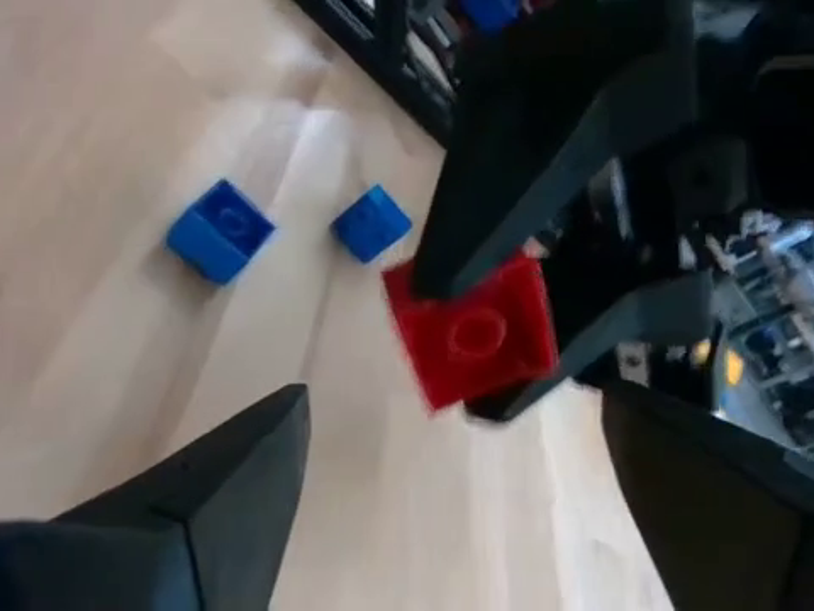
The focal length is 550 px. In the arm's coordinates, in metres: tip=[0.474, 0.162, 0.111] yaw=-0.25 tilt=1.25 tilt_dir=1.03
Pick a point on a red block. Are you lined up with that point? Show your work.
Red block: pixel (473, 331)
Going straight down, the gripper lands at: (184, 561)
Offset right in the picture ≈ 0.004 m
Offset up in the picture ≈ 0.017 m
Picture right, in the arm's axes = (cos(yaw), sin(yaw)) = (cos(-0.25), sin(-0.25)) = (0.969, -0.247)
Picture up, in the arm's axes = (-sin(yaw), cos(yaw)) = (0.247, 0.969)
Move = offset right × picture right + offset up × picture up = 0.004 × (0.969, -0.247) + 0.017 × (0.247, 0.969) = (0.008, 0.015) m
Target = tip + move = (0.474, 0.162) + (0.008, 0.015) = (0.482, 0.177) m
Length of the move = √(0.008² + 0.015²) = 0.017 m
Lined up (within 0.02 m)? 0.017 < 0.02, so yes
